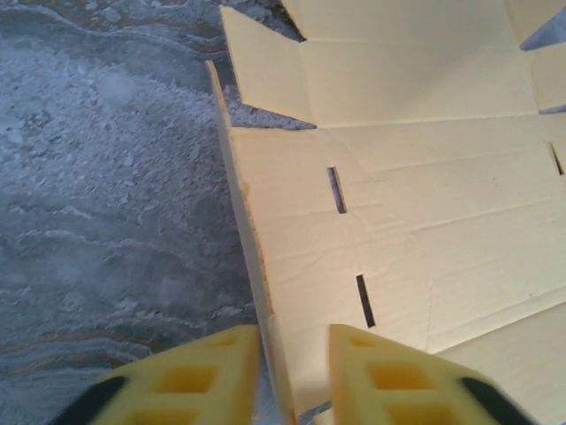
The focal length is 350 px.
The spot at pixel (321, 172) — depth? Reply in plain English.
Measured from the camera, the spot at pixel (321, 172) is 14.4cm away.
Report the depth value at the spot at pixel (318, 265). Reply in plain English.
In camera coordinates, the spot at pixel (318, 265) has a depth of 13.6cm.
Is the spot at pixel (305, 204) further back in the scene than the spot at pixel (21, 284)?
yes
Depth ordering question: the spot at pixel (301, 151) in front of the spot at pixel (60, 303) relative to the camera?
no
